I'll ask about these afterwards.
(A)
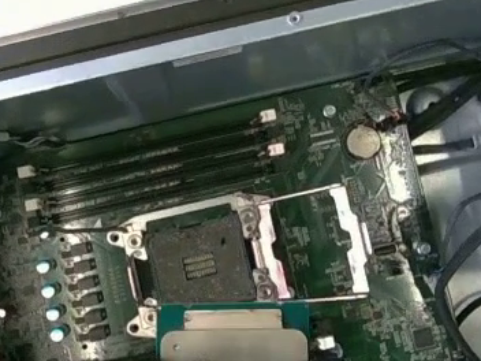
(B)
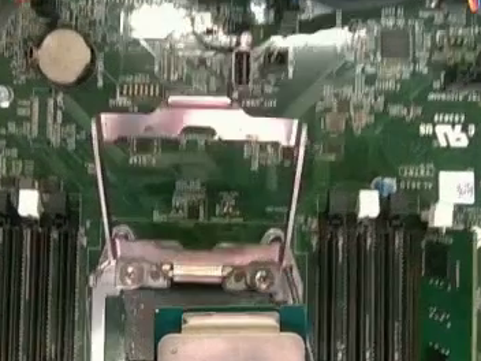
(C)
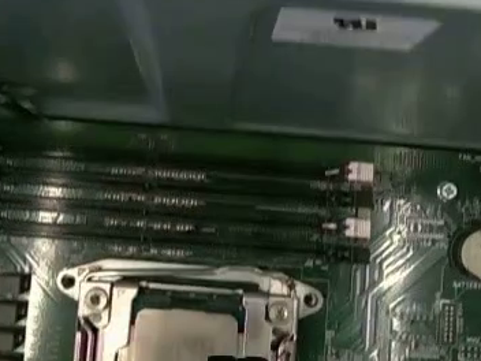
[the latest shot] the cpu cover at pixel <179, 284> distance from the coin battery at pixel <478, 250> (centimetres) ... 11.6
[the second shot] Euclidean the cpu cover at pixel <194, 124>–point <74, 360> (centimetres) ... 9.5
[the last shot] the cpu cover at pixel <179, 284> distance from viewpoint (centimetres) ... 20.7
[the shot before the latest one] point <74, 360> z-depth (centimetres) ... 19.2
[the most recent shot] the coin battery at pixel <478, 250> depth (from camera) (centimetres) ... 21.5
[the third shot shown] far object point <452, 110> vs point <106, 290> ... point <106, 290>
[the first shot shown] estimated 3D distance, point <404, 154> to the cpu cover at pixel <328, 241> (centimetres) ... 7.1
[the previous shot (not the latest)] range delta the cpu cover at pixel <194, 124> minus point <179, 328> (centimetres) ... 3.5
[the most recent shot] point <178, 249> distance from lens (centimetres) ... 20.9
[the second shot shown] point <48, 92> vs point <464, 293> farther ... point <48, 92>
